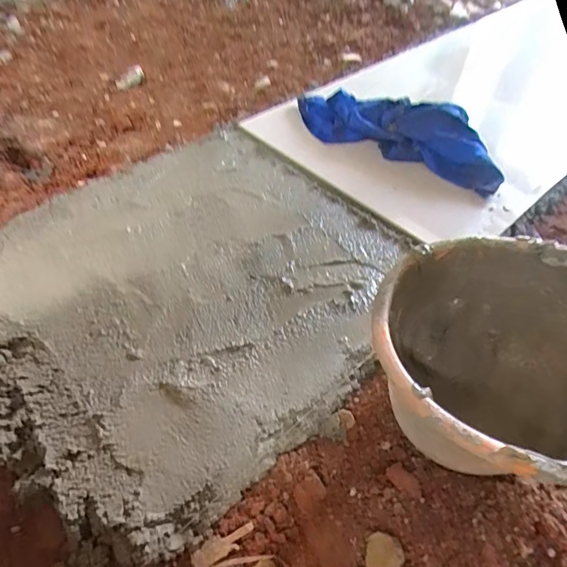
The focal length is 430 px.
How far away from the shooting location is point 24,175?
3.010ft

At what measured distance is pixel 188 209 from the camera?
79.5 centimetres

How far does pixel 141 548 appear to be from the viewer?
1.461 feet

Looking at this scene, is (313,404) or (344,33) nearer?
(313,404)

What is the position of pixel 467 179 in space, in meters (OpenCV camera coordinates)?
(0.377, -0.214, 0.886)

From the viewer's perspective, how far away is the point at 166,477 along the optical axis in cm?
49.9

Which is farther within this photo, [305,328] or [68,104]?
[68,104]

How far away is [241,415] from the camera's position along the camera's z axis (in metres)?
0.552

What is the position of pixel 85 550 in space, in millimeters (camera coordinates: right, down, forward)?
(-212, 287, 465)

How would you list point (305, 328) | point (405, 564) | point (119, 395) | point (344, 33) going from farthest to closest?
point (344, 33)
point (305, 328)
point (119, 395)
point (405, 564)

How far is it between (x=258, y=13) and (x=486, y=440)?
1437 millimetres

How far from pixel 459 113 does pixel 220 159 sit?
495 millimetres

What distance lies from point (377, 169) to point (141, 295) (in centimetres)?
56.3

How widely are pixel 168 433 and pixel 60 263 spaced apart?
37.7cm

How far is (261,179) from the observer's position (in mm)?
855

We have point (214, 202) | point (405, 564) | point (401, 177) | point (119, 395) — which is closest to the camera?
point (405, 564)

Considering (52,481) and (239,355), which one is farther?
(239,355)

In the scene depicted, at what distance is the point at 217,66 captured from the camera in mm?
1199

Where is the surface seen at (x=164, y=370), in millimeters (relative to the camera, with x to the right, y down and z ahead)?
(-162, 118, 586)

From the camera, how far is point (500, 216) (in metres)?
0.831

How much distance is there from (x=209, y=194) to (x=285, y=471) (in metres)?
0.513

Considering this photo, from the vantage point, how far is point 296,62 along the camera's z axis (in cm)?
127.4

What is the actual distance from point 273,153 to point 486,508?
725 millimetres
